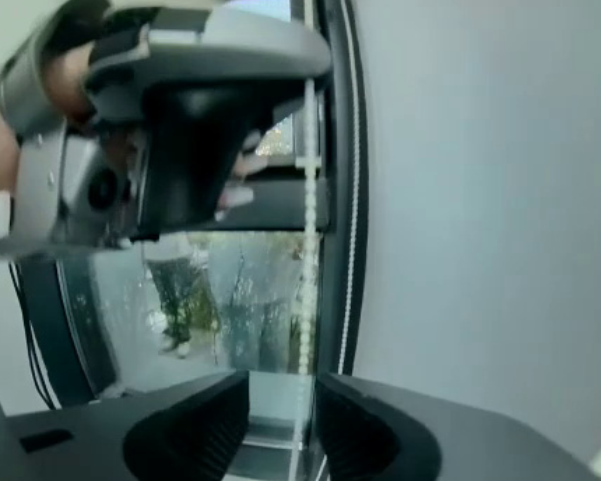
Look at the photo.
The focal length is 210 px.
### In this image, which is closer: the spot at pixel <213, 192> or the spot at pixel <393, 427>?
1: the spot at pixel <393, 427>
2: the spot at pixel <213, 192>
1: the spot at pixel <393, 427>

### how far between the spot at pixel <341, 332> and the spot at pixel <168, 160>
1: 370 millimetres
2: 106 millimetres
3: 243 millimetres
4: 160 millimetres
3: 243 millimetres

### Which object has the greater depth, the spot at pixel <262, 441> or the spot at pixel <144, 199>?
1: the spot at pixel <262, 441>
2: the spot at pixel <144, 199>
1: the spot at pixel <262, 441>

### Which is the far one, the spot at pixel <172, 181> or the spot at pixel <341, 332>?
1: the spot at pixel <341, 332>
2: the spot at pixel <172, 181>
1: the spot at pixel <341, 332>

